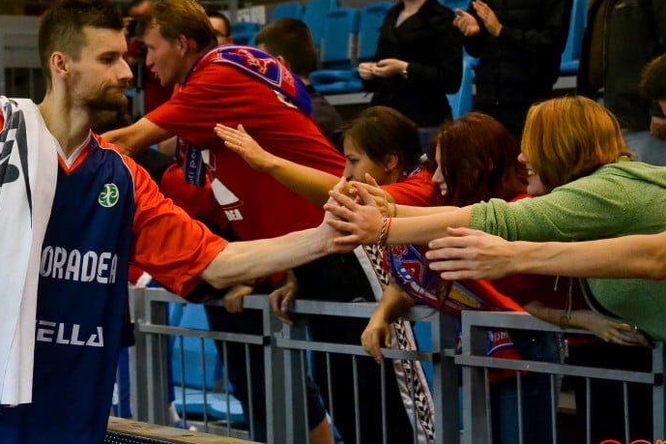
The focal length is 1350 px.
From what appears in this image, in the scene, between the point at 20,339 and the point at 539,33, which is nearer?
the point at 20,339

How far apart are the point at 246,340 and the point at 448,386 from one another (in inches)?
38.2

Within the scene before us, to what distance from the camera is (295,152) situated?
507 centimetres

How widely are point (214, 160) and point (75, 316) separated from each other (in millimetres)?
1793

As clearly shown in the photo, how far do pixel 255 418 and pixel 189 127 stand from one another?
3.66 feet

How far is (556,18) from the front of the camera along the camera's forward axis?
258 inches

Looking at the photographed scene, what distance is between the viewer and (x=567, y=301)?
12.5 feet

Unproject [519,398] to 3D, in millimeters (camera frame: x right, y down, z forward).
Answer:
(540, 509, 3935)

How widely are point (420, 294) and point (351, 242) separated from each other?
70cm

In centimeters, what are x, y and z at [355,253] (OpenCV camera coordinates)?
(8, 11, 483)

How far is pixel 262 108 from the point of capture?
504 cm

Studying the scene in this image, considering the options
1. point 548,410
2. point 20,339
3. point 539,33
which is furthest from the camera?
point 539,33

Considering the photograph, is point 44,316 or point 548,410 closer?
point 44,316

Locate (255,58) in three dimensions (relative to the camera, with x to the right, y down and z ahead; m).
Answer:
(-0.29, -0.61, 5.06)

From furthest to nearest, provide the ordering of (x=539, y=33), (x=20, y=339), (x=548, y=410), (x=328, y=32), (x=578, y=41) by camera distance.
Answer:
(x=328, y=32), (x=578, y=41), (x=539, y=33), (x=548, y=410), (x=20, y=339)

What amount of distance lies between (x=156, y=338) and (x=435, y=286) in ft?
5.00

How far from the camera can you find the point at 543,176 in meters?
3.76

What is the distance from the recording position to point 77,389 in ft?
11.1

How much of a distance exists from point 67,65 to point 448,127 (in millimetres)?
1315

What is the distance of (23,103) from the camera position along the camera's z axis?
3.31 m

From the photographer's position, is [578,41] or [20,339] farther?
[578,41]

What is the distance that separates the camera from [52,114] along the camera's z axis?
11.2 feet

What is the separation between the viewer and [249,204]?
16.5 ft
